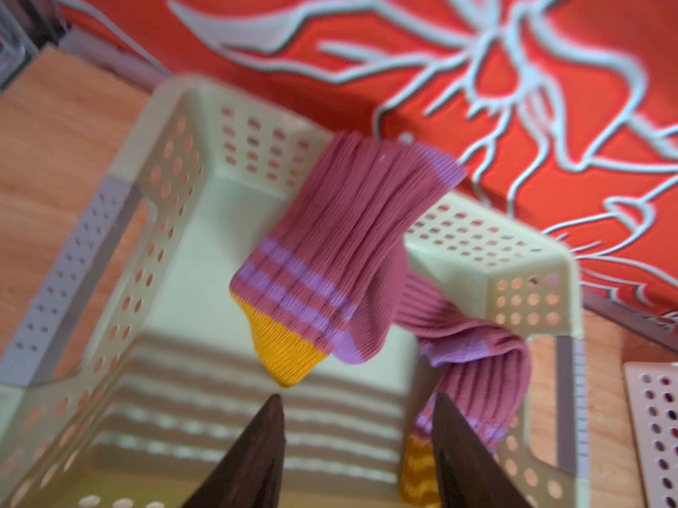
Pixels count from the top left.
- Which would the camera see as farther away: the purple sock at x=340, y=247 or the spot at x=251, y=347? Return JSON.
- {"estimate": "spot at x=251, y=347"}
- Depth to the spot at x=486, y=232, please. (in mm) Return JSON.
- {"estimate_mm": 206}
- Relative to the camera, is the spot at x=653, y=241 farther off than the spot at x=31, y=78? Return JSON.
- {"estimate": true}
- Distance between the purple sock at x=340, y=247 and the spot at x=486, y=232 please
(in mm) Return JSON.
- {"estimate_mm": 119}
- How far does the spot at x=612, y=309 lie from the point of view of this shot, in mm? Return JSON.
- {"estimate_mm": 354}
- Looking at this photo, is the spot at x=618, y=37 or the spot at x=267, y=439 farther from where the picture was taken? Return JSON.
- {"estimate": "spot at x=618, y=37"}
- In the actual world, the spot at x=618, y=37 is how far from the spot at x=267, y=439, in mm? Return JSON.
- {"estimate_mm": 222}
